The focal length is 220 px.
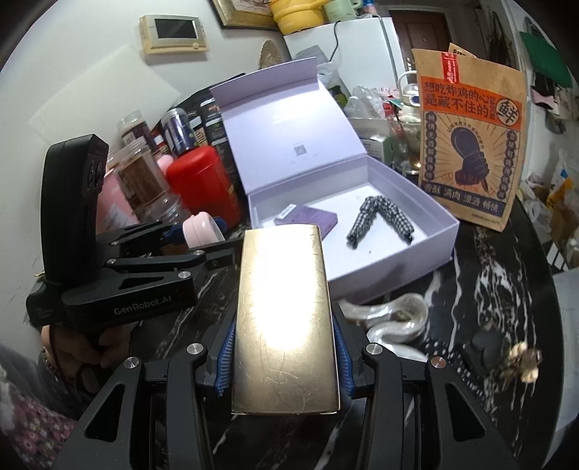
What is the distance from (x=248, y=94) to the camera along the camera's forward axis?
37.9 centimetres

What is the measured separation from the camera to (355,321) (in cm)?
18.3

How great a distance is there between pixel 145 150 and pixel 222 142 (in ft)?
0.60

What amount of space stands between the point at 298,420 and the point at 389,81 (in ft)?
3.64

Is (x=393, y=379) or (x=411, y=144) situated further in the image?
(x=411, y=144)

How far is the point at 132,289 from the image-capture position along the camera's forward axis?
9.1 centimetres

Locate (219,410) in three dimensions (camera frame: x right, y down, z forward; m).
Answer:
(-0.068, 0.169, 0.178)

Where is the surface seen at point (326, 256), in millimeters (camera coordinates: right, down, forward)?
(54, 12, 287)

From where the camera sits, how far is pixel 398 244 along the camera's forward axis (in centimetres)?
26.1

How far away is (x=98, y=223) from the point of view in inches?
8.61

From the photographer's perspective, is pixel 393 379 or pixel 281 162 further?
pixel 281 162

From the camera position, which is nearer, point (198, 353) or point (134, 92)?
point (198, 353)

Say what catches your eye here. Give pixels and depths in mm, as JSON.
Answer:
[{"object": "shiny gold box", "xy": [284, 318], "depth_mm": 96}]

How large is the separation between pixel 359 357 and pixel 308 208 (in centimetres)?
29.6

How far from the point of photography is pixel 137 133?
312 millimetres

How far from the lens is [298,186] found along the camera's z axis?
36.4 cm

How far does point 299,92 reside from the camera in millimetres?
373

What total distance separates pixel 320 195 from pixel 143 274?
32.8 cm
